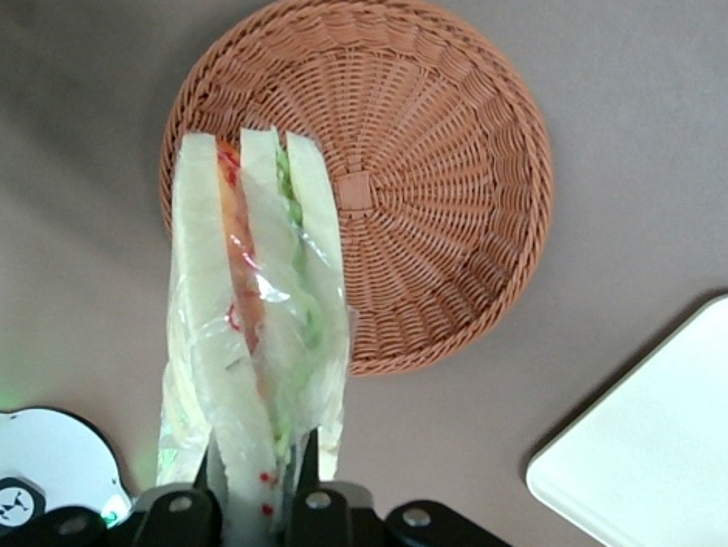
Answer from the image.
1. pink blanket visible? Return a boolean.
false
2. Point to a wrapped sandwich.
column 253, row 324
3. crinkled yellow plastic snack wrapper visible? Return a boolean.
false
